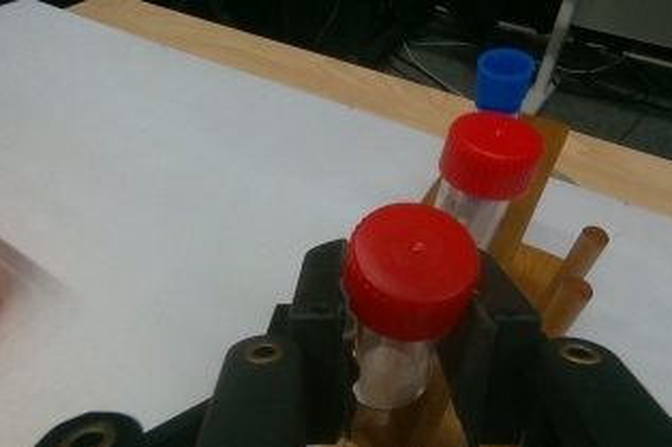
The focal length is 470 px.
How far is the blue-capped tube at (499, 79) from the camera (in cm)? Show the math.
Actual span ≈ 1.6 cm
Endpoints: (475, 76), (528, 83)
Span in the image = √((528 - 475)² + (83 - 76)²) = 53 px
Depth = focal length × actual span / span in the image = 470 × 1.6 / 53 = 14.2 cm
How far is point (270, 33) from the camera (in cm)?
149.4
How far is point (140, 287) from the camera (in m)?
0.24
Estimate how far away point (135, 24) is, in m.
0.50
